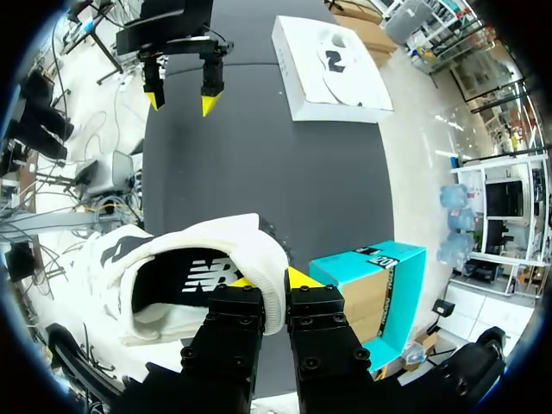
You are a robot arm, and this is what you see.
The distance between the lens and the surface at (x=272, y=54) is 44.0 cm.
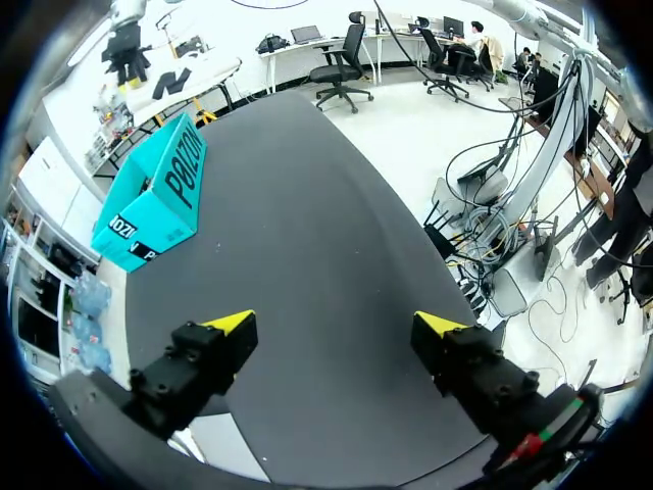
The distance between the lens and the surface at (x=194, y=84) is 29.0 cm.
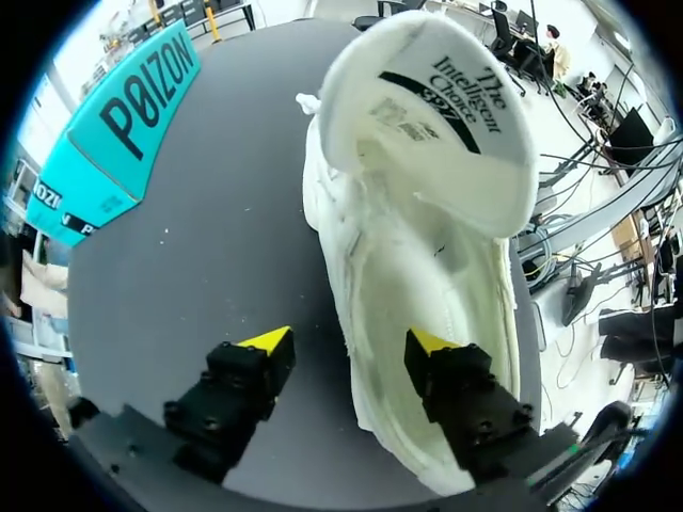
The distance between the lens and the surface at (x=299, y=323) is 16.3 cm.
